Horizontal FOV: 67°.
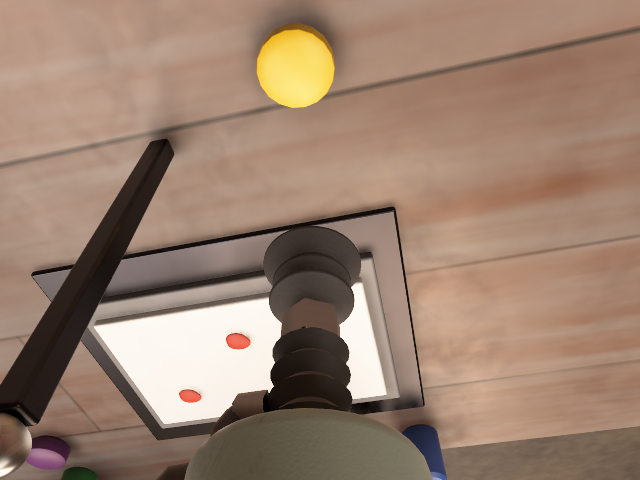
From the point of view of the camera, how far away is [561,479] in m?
2.097

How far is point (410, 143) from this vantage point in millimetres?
289

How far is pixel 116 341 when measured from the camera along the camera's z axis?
36.6cm

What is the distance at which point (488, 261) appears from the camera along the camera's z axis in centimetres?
34.4

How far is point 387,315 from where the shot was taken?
14.55 inches

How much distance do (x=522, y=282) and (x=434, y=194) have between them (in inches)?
4.19

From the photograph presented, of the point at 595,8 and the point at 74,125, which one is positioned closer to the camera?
the point at 595,8

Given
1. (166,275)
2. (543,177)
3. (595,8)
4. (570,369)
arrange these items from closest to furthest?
(595,8) → (543,177) → (166,275) → (570,369)

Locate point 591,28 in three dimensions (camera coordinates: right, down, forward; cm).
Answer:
(13.9, -10.9, 25.0)

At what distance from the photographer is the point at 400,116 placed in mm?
279

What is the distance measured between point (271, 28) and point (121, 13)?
75 millimetres

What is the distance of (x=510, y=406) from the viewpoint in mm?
449

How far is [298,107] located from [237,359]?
204 millimetres

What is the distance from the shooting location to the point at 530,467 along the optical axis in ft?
6.678

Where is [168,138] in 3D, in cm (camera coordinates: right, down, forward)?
(-8.9, -6.0, 28.7)

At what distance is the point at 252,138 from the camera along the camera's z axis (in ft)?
0.941

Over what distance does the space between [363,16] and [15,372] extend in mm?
216

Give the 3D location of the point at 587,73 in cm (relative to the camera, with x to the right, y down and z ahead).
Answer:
(14.5, -9.0, 26.4)

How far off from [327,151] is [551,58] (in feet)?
0.428

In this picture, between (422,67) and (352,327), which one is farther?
(352,327)

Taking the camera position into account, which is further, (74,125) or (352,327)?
(352,327)

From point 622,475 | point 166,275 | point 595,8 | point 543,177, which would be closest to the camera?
point 595,8

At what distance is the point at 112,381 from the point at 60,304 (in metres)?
0.272
